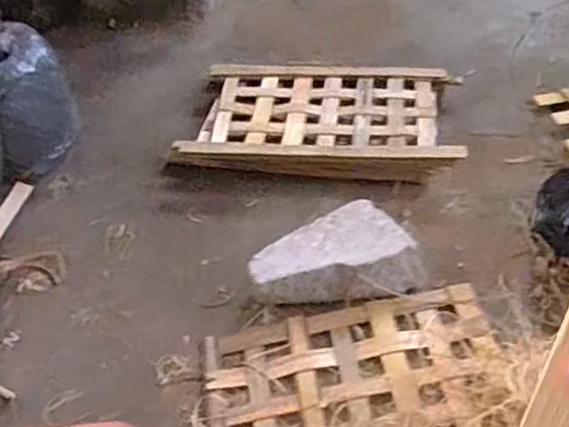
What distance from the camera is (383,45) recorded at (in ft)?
3.917

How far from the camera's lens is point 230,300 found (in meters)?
0.823

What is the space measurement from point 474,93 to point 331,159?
1.049ft

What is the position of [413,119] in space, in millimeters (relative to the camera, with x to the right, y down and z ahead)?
(201, -146, 956)

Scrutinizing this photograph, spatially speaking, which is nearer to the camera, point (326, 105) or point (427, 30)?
point (326, 105)

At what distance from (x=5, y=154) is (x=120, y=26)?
42.1 cm

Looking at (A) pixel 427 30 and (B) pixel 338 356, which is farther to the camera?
(A) pixel 427 30

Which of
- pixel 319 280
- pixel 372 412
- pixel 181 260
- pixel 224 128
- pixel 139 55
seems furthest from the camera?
pixel 139 55

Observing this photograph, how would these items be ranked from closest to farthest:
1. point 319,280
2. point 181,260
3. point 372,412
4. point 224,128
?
1. point 372,412
2. point 319,280
3. point 181,260
4. point 224,128

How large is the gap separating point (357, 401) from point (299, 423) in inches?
2.76

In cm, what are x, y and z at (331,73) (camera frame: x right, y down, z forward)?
(8.2, -24.2, 107.7)

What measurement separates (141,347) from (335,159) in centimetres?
38.8

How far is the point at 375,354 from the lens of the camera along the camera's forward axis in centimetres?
74.6

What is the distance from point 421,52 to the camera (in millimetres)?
1163

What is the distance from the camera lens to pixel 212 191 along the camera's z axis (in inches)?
37.10

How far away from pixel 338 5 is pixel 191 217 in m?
0.629

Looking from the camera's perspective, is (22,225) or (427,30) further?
(427,30)

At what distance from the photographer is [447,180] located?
940 millimetres

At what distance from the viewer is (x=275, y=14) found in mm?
1273

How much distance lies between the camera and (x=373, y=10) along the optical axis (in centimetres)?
127.2

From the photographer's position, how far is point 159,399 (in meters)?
0.738

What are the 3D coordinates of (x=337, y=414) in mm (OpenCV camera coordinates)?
(60, 228, 701)

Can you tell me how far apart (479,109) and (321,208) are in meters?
0.352
